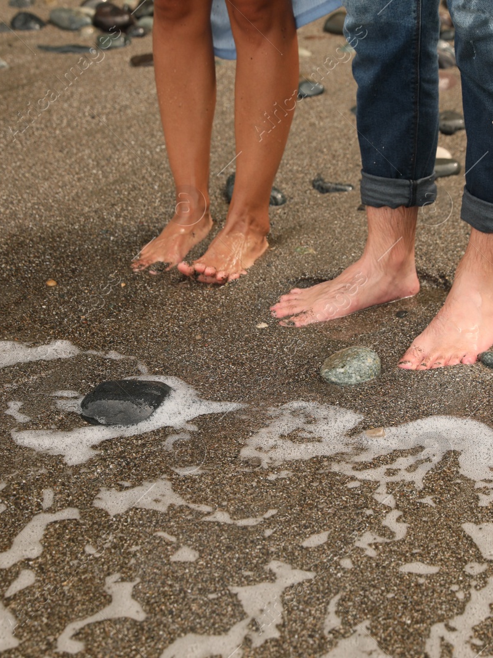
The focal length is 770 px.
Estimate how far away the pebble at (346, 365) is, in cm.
216.6
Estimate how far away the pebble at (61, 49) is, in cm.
444.1
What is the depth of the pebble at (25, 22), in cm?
469.1
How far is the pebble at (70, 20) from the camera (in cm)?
471.9
